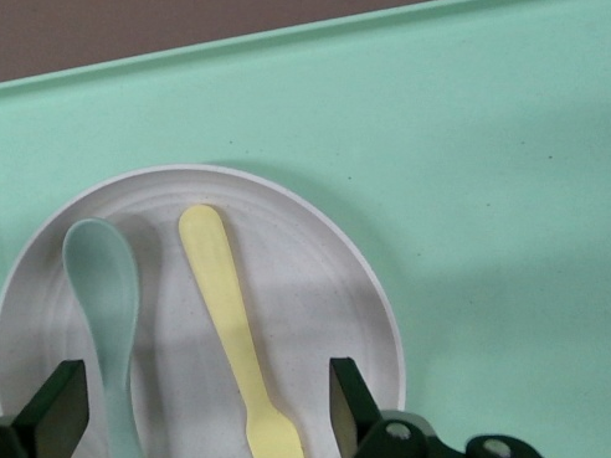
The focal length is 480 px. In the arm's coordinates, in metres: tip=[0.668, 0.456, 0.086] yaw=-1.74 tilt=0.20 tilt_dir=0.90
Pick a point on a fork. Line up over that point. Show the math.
Fork: at (237, 338)
Going straight down, the gripper lands at: (242, 318)
Offset right in the image ≈ -0.002 m
Offset up in the image ≈ -0.010 m
Image right, in the arm's axes = (cos(yaw), sin(yaw)) = (cos(-1.74), sin(-1.74)) = (-0.168, -0.986)
Image up, in the arm's axes = (-sin(yaw), cos(yaw)) = (0.986, -0.168)
Move = offset right × image right + offset up × image up = -0.002 × (-0.168, -0.986) + (-0.010) × (0.986, -0.168) = (-0.010, 0.004) m
New position = tip + move = (0.668, 0.456) + (-0.010, 0.004) = (0.658, 0.460) m
Distance to move = √((-0.010)² + 0.004²) = 0.011 m
Lined up already (within 0.02 m)? 0.011 < 0.02, so yes
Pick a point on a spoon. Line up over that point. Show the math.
Spoon: at (107, 333)
Going straight down, the gripper lands at: (242, 318)
Offset right in the image ≈ -0.064 m
Offset up in the image ≈ -0.006 m
Image right, in the arm's axes = (cos(yaw), sin(yaw)) = (cos(-1.74), sin(-1.74)) = (-0.168, -0.986)
Image up, in the arm's axes = (-sin(yaw), cos(yaw)) = (0.986, -0.168)
Move = offset right × image right + offset up × image up = -0.064 × (-0.168, -0.986) + (-0.006) × (0.986, -0.168) = (0.005, 0.064) m
New position = tip + move = (0.668, 0.456) + (0.005, 0.064) = (0.673, 0.520) m
Distance to move = √(0.005² + 0.064²) = 0.064 m
Lined up already (within 0.02 m)? 0.064 ≥ 0.02, so no
